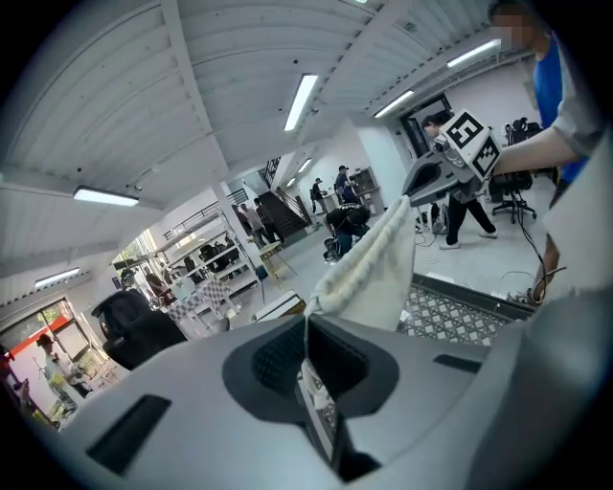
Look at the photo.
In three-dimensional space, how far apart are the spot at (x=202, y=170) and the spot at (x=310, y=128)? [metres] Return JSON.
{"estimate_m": 2.827}
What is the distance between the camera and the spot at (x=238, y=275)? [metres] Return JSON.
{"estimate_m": 3.809}
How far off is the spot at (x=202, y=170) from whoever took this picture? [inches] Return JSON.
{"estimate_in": 103.3}
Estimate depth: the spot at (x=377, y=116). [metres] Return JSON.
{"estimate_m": 2.780}
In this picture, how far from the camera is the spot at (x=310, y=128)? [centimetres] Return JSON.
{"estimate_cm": 314.2}
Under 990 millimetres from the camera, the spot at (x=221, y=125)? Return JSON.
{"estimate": false}
